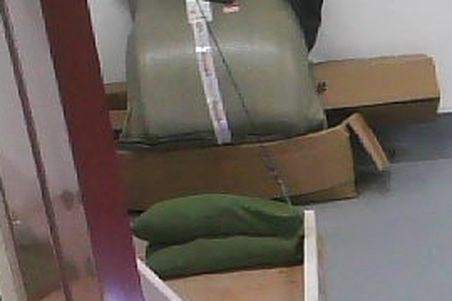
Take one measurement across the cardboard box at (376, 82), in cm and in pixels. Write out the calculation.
Physical span: about 22.7 cm
Edge pixels: (375, 59), (380, 124)
Span in the image = sqrt((380 - 375)^2 + (124 - 59)^2) = 65 px
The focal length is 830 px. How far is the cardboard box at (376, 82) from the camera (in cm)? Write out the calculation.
Depth = focal length * physical span / span in the image = 830 * 22.7 / 65 = 289.9 cm
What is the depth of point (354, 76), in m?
2.885
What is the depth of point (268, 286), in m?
2.163
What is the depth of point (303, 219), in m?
2.297
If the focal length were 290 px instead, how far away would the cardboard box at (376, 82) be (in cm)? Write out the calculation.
Depth = focal length * physical span / span in the image = 290 * 22.7 / 65 = 101.3 cm
